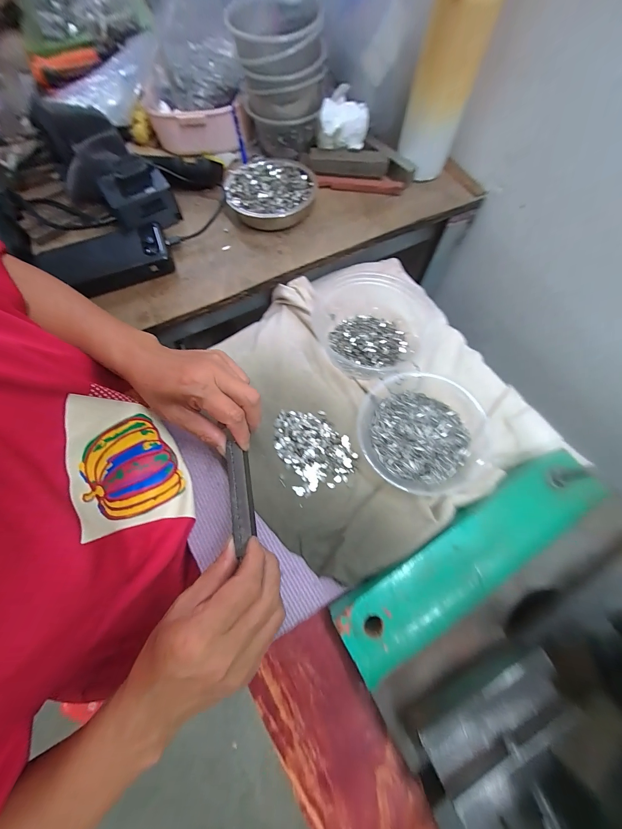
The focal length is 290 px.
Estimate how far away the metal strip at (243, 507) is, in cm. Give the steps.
Opposite edges: (229, 436), (240, 560)
True size ~ 10.7 cm
Size in pixels = sqrt((240 - 229)**2 + (560 - 436)**2) = 124 px
Depth = focal length * true size / size in pixels = 290 * 10.7 / 124 = 25.0 cm
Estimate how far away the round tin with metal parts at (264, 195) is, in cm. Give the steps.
Opposite edges: (223, 191), (316, 191)
True size ~ 12.7 cm
Size in pixels = 316 - 223 = 93 px
Depth = focal length * true size / size in pixels = 290 * 12.7 / 93 = 39.6 cm
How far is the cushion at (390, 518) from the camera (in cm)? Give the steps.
Opposite edges: (216, 347), (588, 464)
True size ~ 44.5 cm
Size in pixels = sqrt((588 - 216)**2 + (464 - 347)**2) = 390 px
Depth = focal length * true size / size in pixels = 290 * 44.5 / 390 = 33.1 cm
